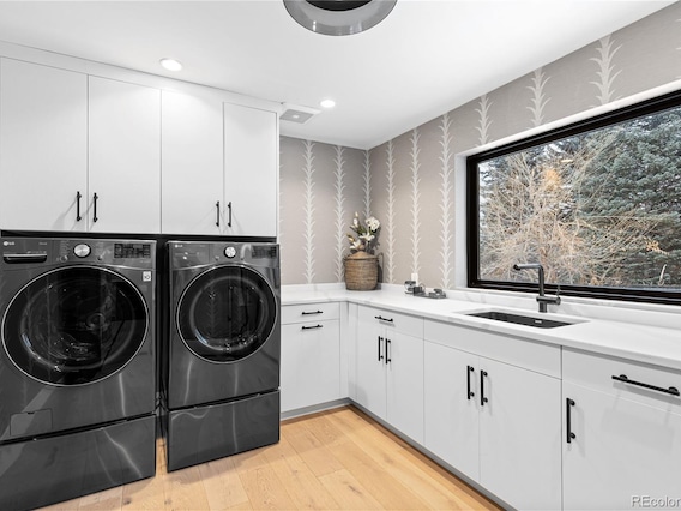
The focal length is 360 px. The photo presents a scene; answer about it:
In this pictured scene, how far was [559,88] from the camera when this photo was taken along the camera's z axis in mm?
2078

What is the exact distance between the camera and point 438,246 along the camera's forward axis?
291 cm

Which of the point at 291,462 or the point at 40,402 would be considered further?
the point at 291,462

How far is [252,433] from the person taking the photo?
86.9 inches

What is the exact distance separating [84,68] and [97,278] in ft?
3.91

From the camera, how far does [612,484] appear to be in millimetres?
1314

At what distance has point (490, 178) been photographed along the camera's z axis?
8.91 ft

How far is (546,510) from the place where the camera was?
1508 mm

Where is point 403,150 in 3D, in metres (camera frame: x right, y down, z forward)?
(0.56, -0.94, 3.27)

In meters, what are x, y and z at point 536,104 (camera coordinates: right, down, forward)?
(1.15, -0.89, 2.20)

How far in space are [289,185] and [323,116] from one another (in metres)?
0.69

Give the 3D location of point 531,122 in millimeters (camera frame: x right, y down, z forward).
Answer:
(1137, -791, 2225)

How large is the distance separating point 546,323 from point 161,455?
2.37 m

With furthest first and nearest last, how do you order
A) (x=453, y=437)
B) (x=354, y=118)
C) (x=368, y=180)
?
(x=368, y=180) → (x=354, y=118) → (x=453, y=437)

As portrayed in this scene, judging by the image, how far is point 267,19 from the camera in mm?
1703

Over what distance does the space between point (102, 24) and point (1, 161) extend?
0.86 m

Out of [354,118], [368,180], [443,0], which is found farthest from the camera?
[368,180]

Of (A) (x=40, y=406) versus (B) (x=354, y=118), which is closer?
(A) (x=40, y=406)

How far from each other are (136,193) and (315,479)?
6.25 feet

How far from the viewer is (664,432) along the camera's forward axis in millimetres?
1187

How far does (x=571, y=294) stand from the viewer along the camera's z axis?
2.14 meters

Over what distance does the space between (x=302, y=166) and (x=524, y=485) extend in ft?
9.09

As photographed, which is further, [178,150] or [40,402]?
[178,150]
